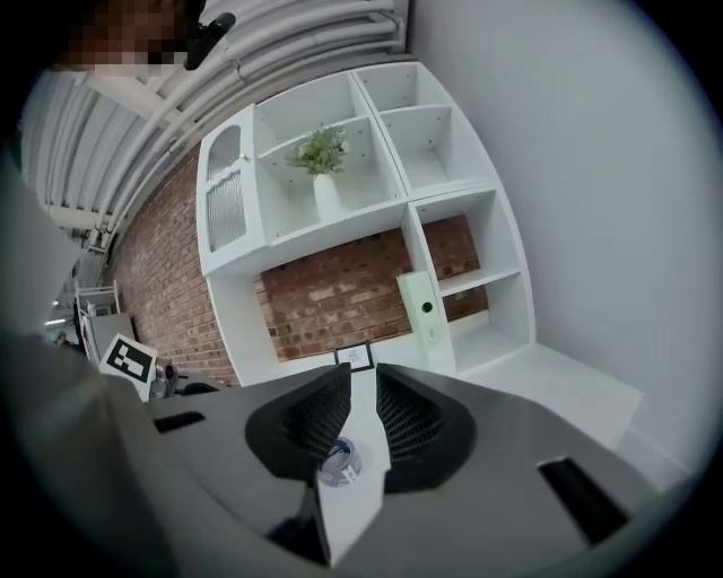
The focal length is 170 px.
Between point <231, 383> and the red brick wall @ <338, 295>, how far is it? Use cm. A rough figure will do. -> 100 centimeters
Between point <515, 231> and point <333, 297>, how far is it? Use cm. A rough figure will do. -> 73 centimeters
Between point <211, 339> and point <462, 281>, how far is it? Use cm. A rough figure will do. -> 141 centimeters
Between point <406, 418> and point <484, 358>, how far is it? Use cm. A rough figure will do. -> 54 centimeters
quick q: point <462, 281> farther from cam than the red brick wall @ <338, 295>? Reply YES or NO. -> NO
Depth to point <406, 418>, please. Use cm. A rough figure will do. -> 7 centimeters
